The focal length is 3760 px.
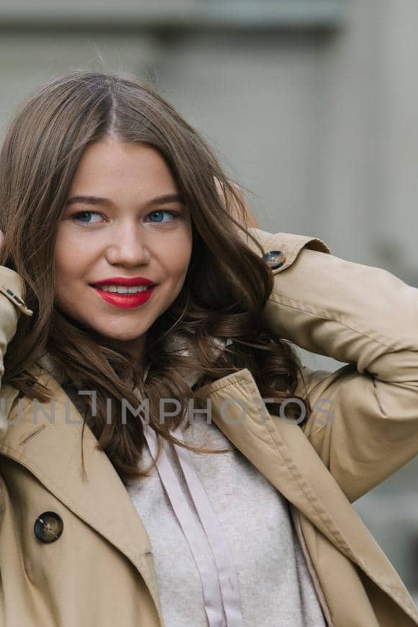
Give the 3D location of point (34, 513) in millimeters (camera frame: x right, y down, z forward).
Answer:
(-243, 278, 5230)

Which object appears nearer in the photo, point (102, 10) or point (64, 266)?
point (64, 266)

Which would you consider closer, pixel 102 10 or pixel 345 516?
pixel 345 516

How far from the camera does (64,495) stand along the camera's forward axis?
5193mm

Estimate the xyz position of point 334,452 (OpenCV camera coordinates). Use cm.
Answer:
(19, 21, 571)

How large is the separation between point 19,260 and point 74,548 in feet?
1.68

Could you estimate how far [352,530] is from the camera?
5501 mm

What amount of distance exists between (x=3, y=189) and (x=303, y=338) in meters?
0.61

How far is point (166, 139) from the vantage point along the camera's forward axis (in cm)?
547

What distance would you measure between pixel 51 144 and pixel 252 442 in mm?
528

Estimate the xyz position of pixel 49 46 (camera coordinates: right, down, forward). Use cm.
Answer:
(-60, -99, 1408)

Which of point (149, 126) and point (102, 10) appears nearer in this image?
point (149, 126)

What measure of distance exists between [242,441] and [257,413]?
0.15 feet

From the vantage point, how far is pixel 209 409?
558 centimetres

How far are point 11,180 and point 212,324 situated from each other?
452 mm

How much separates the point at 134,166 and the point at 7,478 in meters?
0.49

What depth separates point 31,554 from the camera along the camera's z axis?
5.22 meters

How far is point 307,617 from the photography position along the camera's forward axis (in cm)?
550

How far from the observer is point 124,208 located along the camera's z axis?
5.42 m

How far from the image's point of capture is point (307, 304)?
230 inches

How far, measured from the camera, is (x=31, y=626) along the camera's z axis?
5.14 meters
